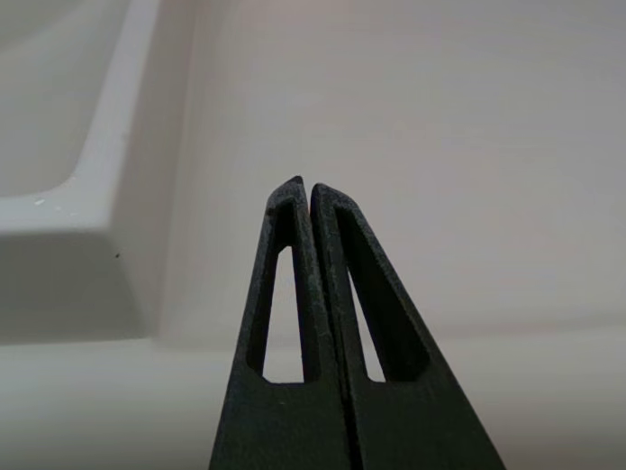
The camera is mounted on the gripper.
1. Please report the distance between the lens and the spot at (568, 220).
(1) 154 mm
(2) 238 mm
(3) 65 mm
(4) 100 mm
(2)
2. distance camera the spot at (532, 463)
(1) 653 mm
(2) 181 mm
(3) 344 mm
(2)
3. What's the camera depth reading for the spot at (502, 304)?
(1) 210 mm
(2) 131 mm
(1)
